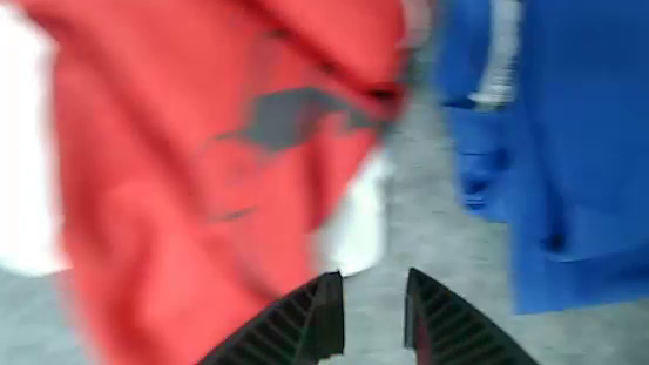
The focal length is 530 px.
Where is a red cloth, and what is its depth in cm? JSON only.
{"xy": [191, 218], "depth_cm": 17.3}
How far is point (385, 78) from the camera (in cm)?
19.0
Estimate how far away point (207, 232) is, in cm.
17.5
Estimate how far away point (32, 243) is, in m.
0.206
